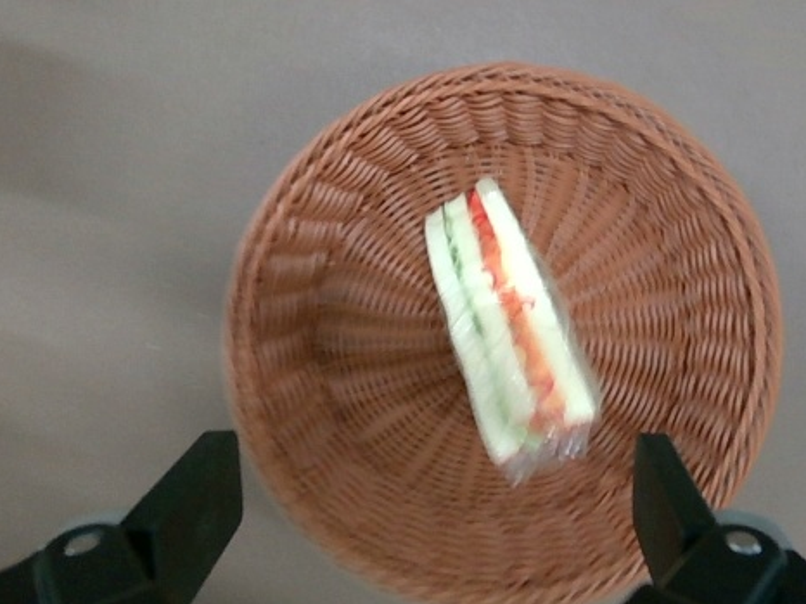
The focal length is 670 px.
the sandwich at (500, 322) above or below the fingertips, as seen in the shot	above
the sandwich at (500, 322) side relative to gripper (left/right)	right
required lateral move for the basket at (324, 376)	left
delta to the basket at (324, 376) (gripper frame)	left: 8.6 cm, down: 7.2 cm, forward: 22.2 cm
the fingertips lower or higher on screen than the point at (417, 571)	higher
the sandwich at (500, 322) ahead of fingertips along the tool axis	14.6 cm
